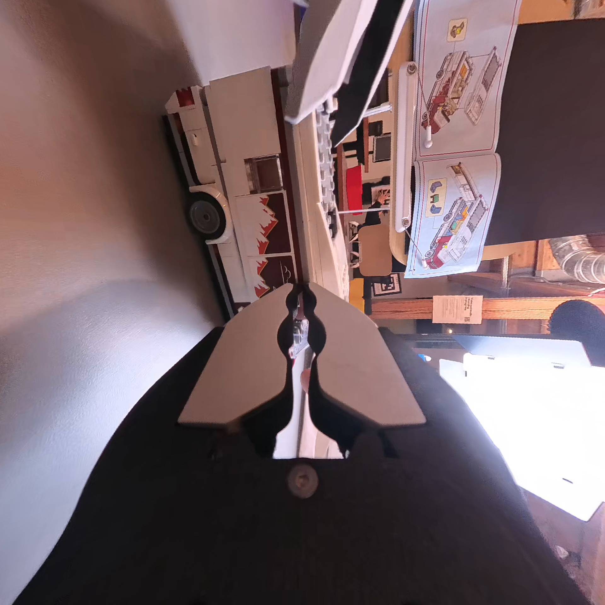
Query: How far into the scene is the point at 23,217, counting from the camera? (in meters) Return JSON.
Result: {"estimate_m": 0.076}
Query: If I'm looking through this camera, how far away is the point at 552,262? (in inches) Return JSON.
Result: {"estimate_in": 120.7}
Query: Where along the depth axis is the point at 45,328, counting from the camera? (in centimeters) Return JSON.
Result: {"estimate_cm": 8.1}
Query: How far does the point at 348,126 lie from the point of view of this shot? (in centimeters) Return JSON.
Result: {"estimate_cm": 17.1}
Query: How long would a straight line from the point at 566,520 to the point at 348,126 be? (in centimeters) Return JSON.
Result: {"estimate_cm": 563.9}
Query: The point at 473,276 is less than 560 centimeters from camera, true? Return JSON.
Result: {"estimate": true}
